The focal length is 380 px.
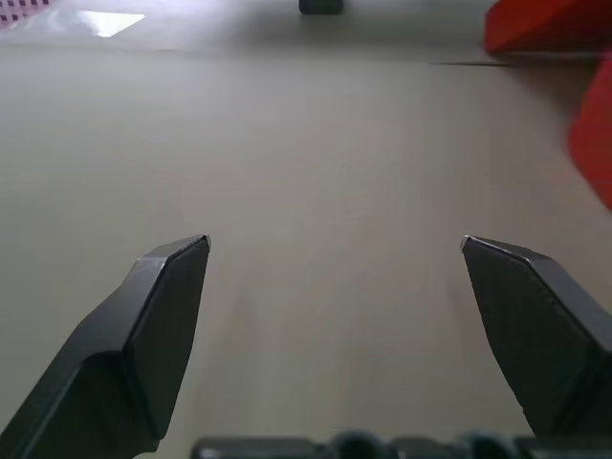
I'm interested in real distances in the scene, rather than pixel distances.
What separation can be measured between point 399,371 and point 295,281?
0.047m

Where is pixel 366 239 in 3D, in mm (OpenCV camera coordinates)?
(24, 4, 149)

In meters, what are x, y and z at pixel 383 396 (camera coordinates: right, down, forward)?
(0.020, 0.043, 0.097)

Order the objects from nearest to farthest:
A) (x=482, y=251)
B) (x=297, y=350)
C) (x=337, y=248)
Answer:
1. (x=482, y=251)
2. (x=297, y=350)
3. (x=337, y=248)

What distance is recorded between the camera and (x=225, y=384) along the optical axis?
102 mm

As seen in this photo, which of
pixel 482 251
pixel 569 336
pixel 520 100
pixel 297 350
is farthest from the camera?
pixel 520 100

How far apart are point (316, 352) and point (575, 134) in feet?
0.598

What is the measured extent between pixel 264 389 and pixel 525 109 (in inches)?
8.59

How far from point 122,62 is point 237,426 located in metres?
0.286

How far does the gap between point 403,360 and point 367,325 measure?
0.017m

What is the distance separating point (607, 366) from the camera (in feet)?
0.200

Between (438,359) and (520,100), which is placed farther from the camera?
(520,100)

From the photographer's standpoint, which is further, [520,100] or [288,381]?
[520,100]

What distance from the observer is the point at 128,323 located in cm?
6.2

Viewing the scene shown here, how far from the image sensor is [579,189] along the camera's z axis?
17.4cm

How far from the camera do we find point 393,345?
0.109 m

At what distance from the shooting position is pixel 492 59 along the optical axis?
270 mm

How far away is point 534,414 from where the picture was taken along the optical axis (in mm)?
72

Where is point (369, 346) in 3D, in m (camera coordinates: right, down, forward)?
(0.019, 0.035, 0.111)

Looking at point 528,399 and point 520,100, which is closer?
point 528,399

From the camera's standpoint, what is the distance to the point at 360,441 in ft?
0.177

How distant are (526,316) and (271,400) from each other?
0.217ft

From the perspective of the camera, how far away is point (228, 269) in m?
0.133
